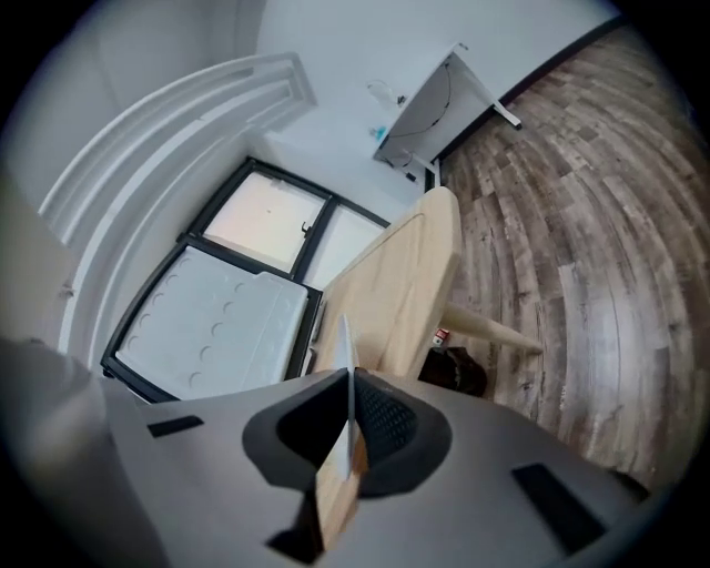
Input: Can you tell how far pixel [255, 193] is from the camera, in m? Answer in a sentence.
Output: In this image, the depth of pixel [255, 193] is roughly 1.149 m.
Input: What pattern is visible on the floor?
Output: The floor has a pattern of planks with a streaked wood grain.
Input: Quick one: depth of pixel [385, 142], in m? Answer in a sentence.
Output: Relative to the camera, pixel [385, 142] sits at a depth of 1.222 m.
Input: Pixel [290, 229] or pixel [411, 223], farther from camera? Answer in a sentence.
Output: Depth comparison of pixel [290, 229] and pixel [411, 223]: the farther is pixel [290, 229].
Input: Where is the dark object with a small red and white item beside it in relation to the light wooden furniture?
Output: On the floor, beneath the wooden furniture
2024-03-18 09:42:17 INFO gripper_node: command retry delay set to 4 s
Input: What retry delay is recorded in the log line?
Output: 4 s
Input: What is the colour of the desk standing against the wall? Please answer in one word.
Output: White
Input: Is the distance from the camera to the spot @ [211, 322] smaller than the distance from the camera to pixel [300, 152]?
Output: Yes
